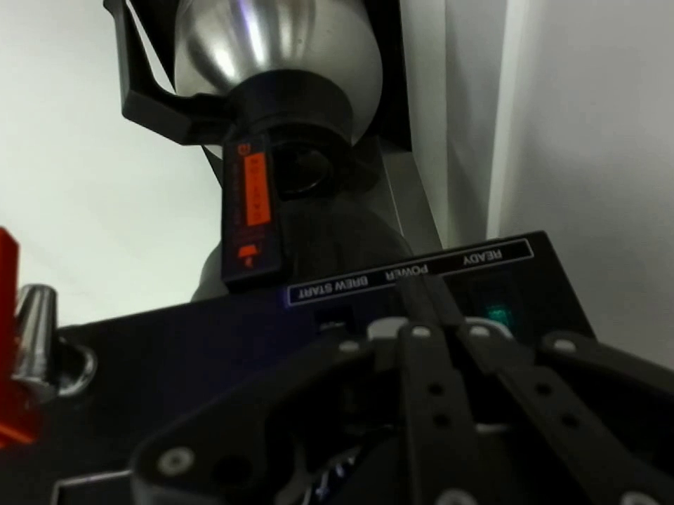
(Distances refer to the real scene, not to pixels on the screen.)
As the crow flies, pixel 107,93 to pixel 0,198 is 0.213 m.
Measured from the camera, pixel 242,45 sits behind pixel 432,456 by 0.283 m.
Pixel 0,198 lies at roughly 0.596 m from the camera.
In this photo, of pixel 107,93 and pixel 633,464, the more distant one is pixel 107,93.
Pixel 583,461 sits 0.078 m from the camera.
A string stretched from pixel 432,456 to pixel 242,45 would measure 0.343 m.
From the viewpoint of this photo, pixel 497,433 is 0.096 m away.
